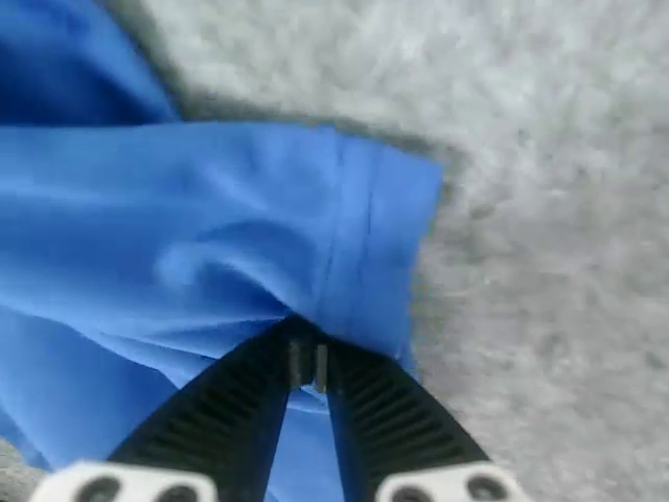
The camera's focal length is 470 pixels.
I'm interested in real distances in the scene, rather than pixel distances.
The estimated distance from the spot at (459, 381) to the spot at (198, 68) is 4.1 inches.
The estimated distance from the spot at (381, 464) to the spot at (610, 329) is 2.8 inches.
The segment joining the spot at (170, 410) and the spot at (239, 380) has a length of 0.6 inches.
